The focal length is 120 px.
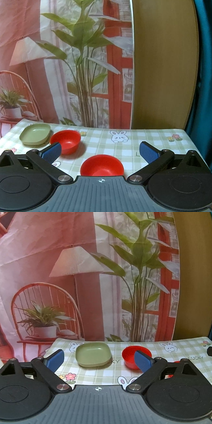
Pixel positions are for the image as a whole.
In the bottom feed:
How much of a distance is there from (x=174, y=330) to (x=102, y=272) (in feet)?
1.479

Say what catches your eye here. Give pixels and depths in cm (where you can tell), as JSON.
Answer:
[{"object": "green square plate", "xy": [93, 356], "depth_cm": 46.6}, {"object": "red bowl", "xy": [129, 358]}]

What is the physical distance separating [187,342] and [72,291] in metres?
0.608

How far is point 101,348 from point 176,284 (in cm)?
43.9

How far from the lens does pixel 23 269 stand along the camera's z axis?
423mm

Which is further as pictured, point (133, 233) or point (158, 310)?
point (158, 310)

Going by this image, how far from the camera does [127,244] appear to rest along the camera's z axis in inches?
16.32

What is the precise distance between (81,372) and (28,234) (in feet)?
2.049

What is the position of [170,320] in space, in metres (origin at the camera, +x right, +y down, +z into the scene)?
(0.318, 0.011, 0.533)

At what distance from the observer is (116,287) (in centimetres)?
49.1

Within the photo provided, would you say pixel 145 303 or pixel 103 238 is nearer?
pixel 103 238

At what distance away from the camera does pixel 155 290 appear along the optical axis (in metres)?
0.487

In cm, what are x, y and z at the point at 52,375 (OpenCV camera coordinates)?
(-3.4, 3.7, 6.6)

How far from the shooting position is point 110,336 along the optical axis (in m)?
0.615

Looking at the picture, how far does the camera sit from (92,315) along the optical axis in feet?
1.828

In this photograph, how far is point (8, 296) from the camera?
0.463 metres

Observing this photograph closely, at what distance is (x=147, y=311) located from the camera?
1.741ft
